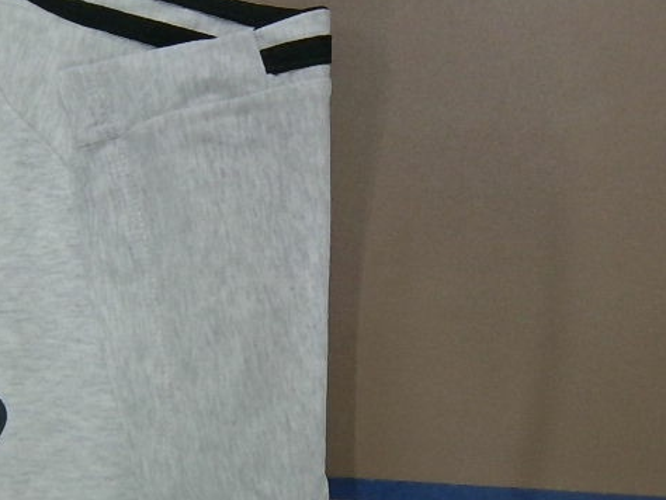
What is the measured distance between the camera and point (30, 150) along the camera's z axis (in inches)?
11.78

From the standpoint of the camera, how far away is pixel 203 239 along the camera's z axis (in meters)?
0.285

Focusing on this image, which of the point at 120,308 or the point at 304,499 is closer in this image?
the point at 304,499

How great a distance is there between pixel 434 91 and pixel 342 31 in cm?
5.0

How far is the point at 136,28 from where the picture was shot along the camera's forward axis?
0.301m

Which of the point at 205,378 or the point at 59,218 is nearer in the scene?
the point at 205,378

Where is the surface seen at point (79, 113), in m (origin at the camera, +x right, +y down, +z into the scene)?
(-0.117, -0.063, 0.297)

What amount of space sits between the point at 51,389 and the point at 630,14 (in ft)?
0.990

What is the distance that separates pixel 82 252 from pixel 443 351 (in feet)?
0.549

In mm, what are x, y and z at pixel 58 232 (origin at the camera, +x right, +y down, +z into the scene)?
(-126, -8, 295)

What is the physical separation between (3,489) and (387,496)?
17.1 cm

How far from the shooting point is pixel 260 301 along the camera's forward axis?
0.278 m

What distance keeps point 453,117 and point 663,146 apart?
0.088 m

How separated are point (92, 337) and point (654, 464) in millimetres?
245

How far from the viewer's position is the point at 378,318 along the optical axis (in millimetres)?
281

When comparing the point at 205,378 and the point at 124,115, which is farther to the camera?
the point at 124,115

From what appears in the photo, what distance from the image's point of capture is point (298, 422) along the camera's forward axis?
0.268 meters

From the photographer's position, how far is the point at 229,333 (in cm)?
27.6

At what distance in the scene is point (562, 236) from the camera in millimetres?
278

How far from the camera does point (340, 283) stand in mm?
284

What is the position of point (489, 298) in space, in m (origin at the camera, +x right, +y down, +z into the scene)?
(0.066, 0.021, 0.278)
